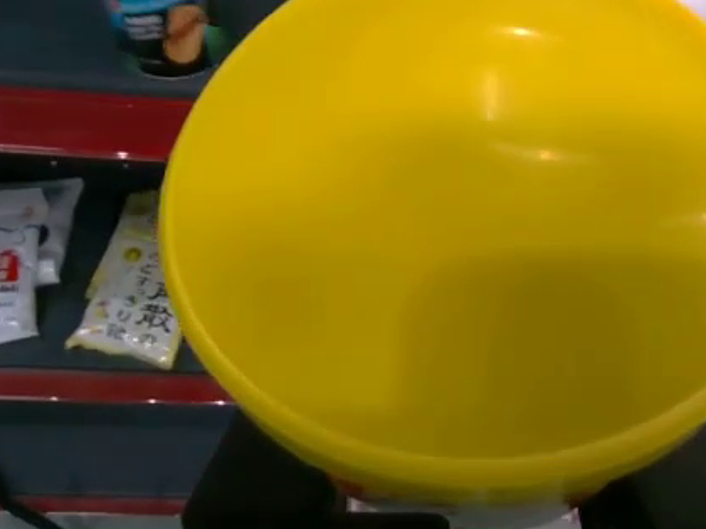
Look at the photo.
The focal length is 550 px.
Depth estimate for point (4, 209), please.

77.0 centimetres

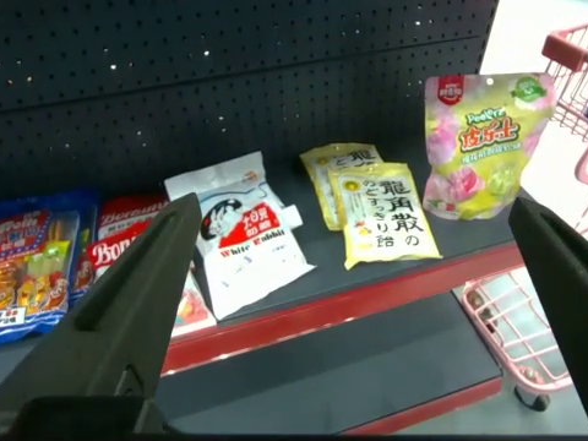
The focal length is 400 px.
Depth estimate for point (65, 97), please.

54.9 centimetres

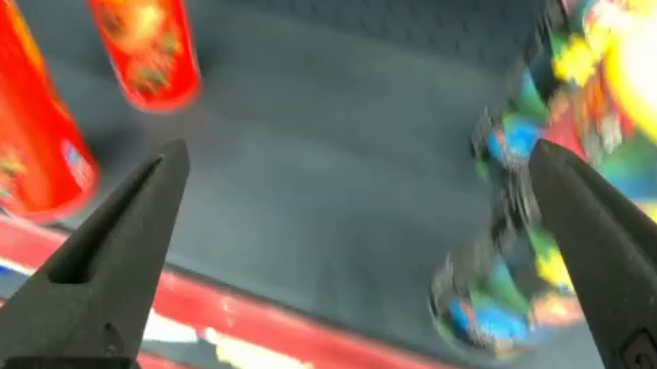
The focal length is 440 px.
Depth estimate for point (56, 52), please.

38.5 centimetres

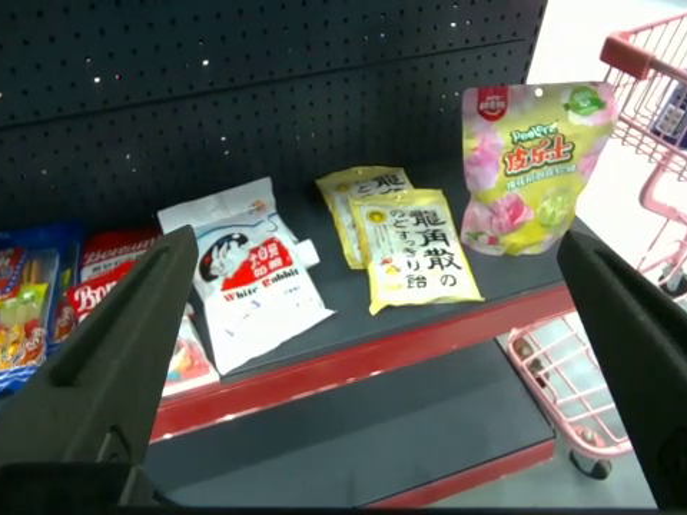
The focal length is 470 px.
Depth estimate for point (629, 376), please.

9.6 centimetres

